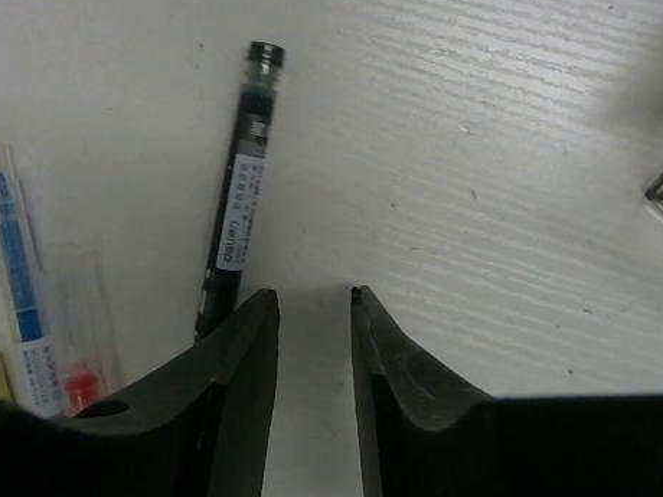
The estimated depth of the spot at pixel <261, 402> from the camera is 0.12 meters.
Weighing the spot at pixel <116, 427> against the spot at pixel <130, 257> for camera distance, the nearer is the spot at pixel <116, 427>.
In camera coordinates, the spot at pixel <173, 311> has a depth of 0.16 meters.
The direct distance between the spot at pixel <583, 117> and the spot at pixel <173, 311> works out to 0.12 meters.
The estimated distance from the spot at pixel <130, 257> to the spot at pixel <597, 277> is 0.13 meters.
The direct distance between the spot at pixel <632, 200> and the spot at pixel <116, 427> works out to 0.14 meters.
Measured from the camera, the spot at pixel <597, 277> is 0.15 meters away.
